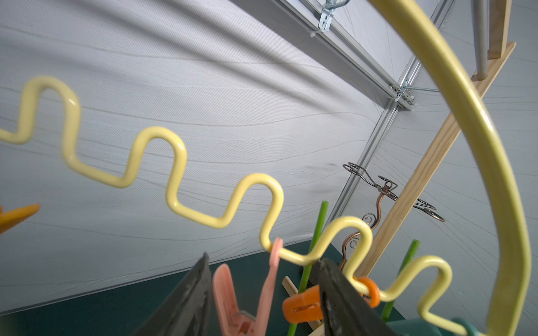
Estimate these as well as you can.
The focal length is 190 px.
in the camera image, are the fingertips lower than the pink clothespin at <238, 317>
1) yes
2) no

2) no

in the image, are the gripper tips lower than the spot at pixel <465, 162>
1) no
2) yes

2) yes

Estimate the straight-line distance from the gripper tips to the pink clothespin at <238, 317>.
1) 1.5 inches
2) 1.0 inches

2) 1.0 inches

